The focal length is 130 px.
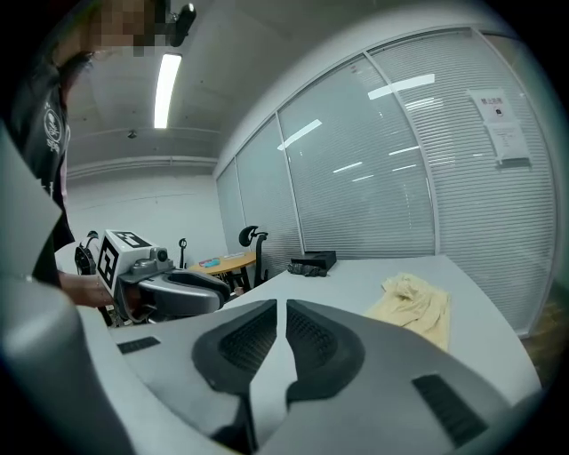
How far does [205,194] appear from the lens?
266.0cm

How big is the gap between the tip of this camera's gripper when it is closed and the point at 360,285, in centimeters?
56.4

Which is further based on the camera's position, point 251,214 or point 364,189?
point 251,214

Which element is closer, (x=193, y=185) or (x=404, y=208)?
(x=404, y=208)

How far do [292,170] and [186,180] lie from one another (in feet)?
8.389

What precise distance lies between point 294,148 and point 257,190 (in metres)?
0.734

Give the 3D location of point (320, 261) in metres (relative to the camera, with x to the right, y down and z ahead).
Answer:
(0.209, 0.183, 0.754)

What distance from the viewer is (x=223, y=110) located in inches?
79.77

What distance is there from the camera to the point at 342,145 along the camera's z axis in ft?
2.874

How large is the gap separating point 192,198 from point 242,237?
235.1cm

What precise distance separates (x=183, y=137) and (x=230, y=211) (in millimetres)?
2174

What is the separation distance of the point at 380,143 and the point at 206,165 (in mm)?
3122

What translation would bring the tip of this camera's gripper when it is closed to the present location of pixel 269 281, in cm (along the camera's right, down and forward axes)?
(-8.0, 25.3, 66.8)

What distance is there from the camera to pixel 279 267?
1.619 meters

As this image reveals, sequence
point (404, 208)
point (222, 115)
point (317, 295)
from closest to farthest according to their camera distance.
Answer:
point (317, 295) → point (404, 208) → point (222, 115)

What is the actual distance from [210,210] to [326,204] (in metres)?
2.541

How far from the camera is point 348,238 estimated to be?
979mm

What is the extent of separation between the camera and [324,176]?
1.040m

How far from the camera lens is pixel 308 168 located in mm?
1124

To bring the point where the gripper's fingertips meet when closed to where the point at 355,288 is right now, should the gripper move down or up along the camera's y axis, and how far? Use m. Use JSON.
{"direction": "down", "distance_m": 0.195}

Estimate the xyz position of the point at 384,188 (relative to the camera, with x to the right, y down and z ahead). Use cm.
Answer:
(65.7, -27.2, 74.5)

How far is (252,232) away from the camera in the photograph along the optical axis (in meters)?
1.109

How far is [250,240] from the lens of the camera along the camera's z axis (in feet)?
3.661

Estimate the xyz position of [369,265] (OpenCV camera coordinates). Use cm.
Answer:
(49.5, 20.4, 69.6)

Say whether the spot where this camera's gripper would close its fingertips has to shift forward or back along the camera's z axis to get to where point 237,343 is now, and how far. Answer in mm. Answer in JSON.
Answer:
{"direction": "back", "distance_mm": 44}

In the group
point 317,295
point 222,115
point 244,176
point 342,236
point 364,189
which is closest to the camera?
point 317,295

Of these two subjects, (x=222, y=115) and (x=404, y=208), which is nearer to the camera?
(x=404, y=208)
